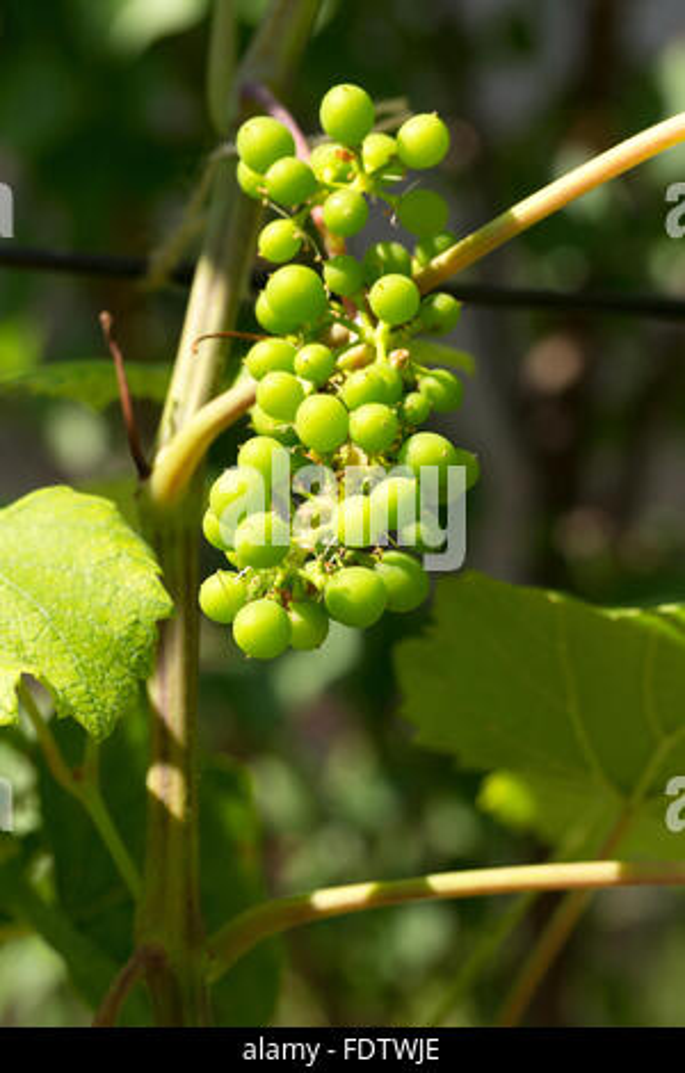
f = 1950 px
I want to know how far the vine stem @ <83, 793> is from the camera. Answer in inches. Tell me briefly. Approximately 16.8 in.
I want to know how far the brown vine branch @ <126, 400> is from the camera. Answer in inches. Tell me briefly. Approximately 15.8 in.
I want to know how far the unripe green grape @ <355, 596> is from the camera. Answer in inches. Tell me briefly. Approximately 13.3 in.
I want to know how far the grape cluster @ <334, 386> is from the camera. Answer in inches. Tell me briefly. Approximately 13.9 in.
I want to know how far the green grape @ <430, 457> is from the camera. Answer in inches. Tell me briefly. Approximately 13.5 in.
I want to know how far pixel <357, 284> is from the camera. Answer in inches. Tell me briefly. Approximately 14.1 in.
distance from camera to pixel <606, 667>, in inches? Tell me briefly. Roughly 18.3 in.
